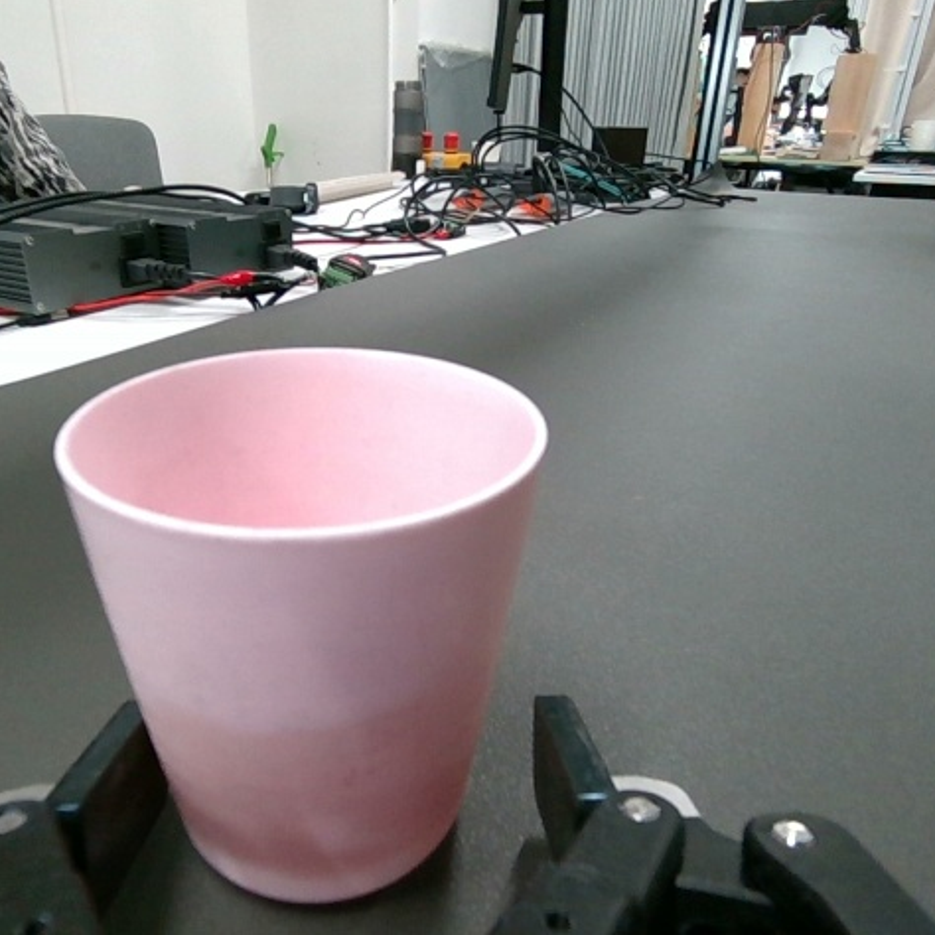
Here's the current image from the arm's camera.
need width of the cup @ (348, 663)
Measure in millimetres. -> 62
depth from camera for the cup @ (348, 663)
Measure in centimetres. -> 10.1
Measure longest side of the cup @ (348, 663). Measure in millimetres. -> 98
